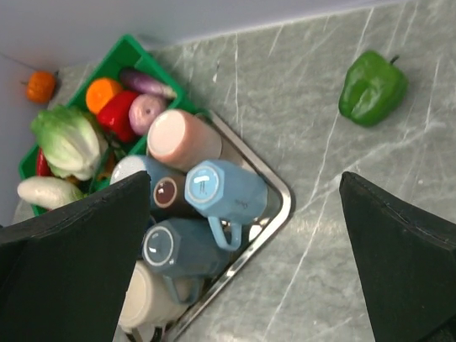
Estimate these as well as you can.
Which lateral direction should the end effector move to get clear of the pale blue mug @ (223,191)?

Right

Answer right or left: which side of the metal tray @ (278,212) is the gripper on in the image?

Left

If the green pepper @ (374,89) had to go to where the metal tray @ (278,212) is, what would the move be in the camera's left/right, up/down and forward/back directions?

Left 4.5 inches / down 6.5 inches / forward 2.8 inches

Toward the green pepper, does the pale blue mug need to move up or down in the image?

Up

